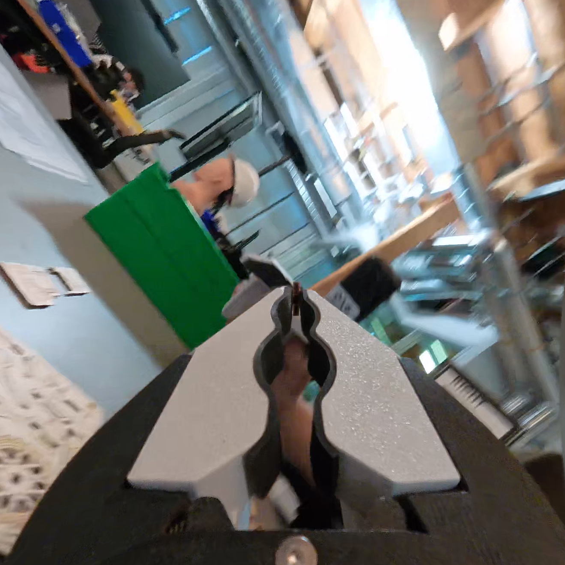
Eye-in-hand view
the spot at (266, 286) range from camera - 1 foot
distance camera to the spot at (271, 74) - 17 feet
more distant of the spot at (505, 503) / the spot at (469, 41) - The spot at (469, 41)
